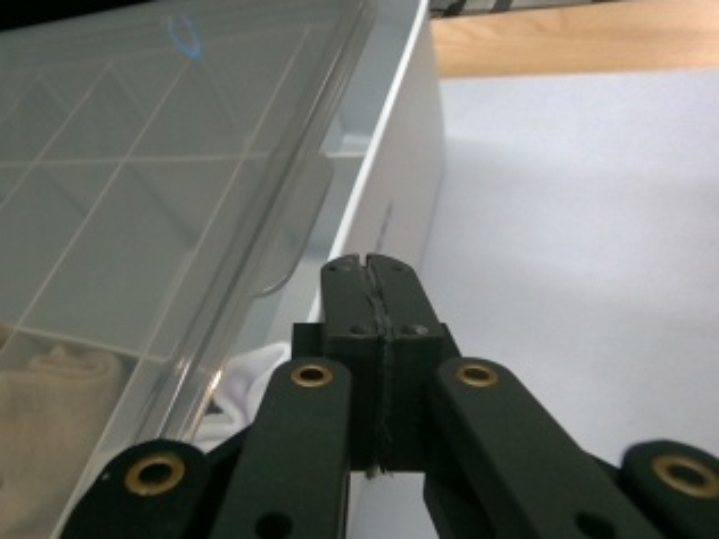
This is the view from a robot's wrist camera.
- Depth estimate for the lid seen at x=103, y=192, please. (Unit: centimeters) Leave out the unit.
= 20.0
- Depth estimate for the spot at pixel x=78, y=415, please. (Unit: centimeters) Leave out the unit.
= 12.9
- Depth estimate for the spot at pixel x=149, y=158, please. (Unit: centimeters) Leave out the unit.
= 20.2
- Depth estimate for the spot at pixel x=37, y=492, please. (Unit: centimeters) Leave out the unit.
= 12.5
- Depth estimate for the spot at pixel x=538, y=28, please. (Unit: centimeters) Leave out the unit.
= 28.8
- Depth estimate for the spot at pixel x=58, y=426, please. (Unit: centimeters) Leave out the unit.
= 12.8
